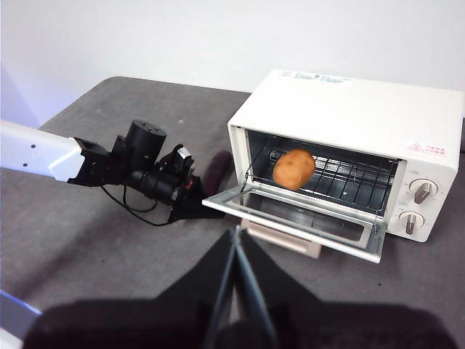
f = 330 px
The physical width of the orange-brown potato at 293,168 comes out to 6.7 centimeters.
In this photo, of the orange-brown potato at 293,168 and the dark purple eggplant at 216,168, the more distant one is the dark purple eggplant.
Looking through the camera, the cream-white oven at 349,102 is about 58.6 centimeters away.
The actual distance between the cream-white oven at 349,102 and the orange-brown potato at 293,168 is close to 15.7 centimeters.
